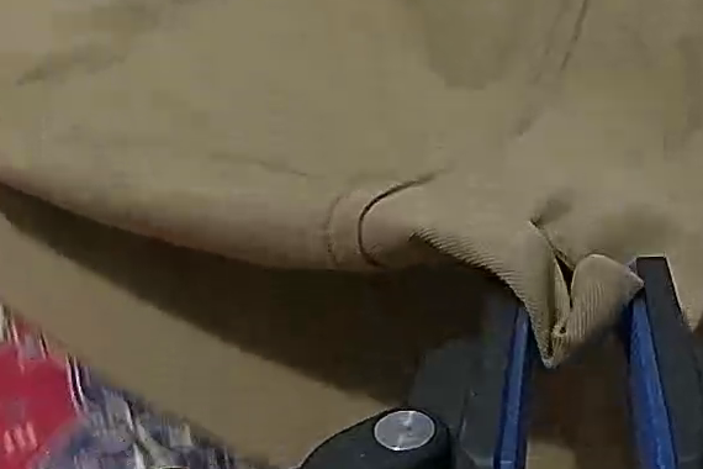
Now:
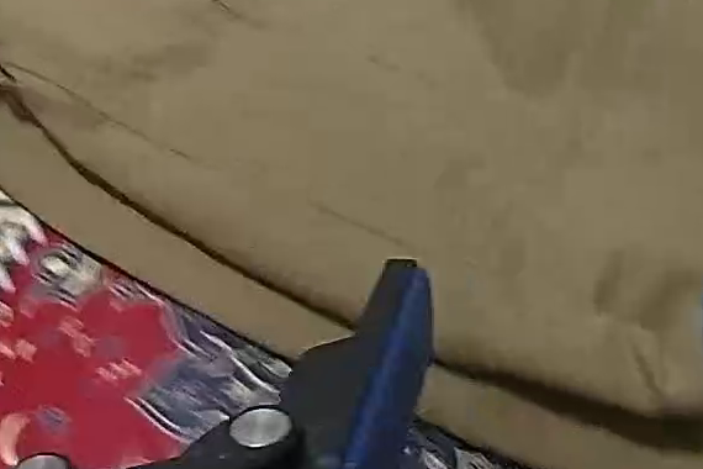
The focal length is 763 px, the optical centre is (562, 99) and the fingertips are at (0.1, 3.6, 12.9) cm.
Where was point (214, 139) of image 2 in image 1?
[135, 165]
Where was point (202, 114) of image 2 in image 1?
[123, 136]
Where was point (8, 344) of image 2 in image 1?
out of view
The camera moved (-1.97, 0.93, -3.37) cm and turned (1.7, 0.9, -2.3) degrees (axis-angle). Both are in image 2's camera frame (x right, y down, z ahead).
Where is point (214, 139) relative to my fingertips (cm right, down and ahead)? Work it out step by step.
Match in image 1: (135, 165)
Lens distortion: too large to triangulate
Estimated depth ≈ 22.0 cm
Right of the camera ≈ -10.8 cm
Down from the camera ≈ 1.3 cm
Offset = (right, down, depth) − fingertips = (-10.8, 1.3, 22.0) − (0.1, 3.6, 12.9) = (-10.9, -2.3, 9.1) cm
Would closing now pinch that exact spot? no
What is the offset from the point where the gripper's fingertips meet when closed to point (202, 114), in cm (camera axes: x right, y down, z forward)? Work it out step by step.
Match in image 1: (123, 136)
Lens distortion: too large to triangulate
Estimated depth ≈ 22.6 cm
Right of the camera ≈ -11.6 cm
Down from the camera ≈ 0.5 cm
Offset = (right, down, depth) − fingertips = (-11.6, 0.5, 22.6) − (0.1, 3.6, 12.9) = (-11.7, -3.1, 9.7) cm
Would closing now pinch that exact spot? no
